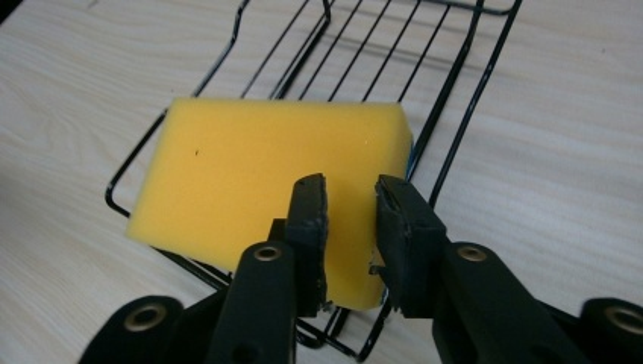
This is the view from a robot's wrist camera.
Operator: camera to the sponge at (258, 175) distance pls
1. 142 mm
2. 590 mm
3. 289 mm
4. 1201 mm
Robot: 1. 142 mm
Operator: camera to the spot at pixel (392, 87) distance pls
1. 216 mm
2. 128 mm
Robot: 1. 216 mm
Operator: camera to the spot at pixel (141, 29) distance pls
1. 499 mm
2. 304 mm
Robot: 2. 304 mm
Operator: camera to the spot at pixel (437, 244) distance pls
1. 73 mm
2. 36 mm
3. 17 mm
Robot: 1. 73 mm
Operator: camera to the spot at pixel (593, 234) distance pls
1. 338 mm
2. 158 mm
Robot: 2. 158 mm
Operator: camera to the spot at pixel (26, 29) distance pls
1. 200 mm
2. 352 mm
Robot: 2. 352 mm
